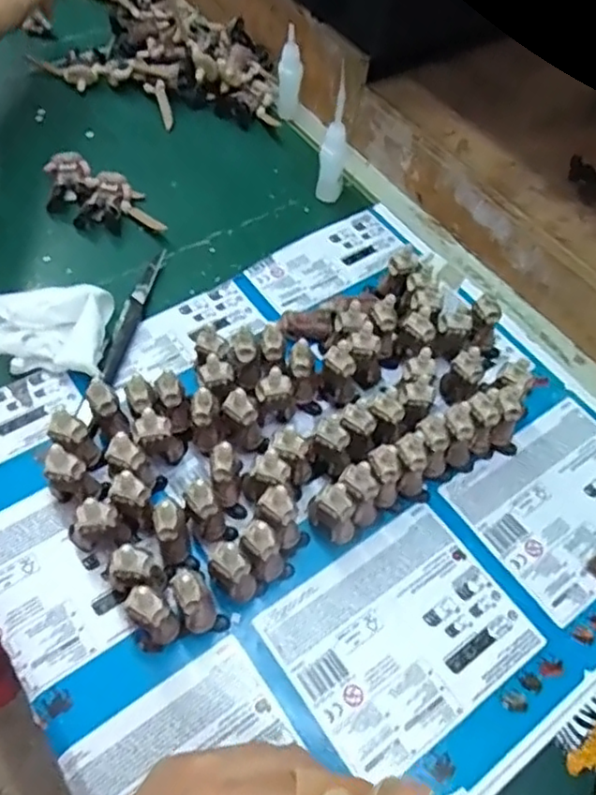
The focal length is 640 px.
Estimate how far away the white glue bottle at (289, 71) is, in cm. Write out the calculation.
Edge pixels: (292, 22), (288, 121)
True size ~ 9.5 cm
Size in the image = sqrt((292 - 288)**2 + (121 - 22)**2) = 99 px
Distance from the camera = focal length * true size / size in the image = 640 * 9.5 / 99 = 61.4 cm
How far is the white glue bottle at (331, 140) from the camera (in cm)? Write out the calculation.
Edge pixels: (341, 63), (327, 203)
True size ~ 11.8 cm
Size in the image = sqrt((341 - 327)**2 + (203 - 63)**2) = 141 px
Distance from the camera = focal length * true size / size in the image = 640 * 11.8 / 141 = 53.6 cm
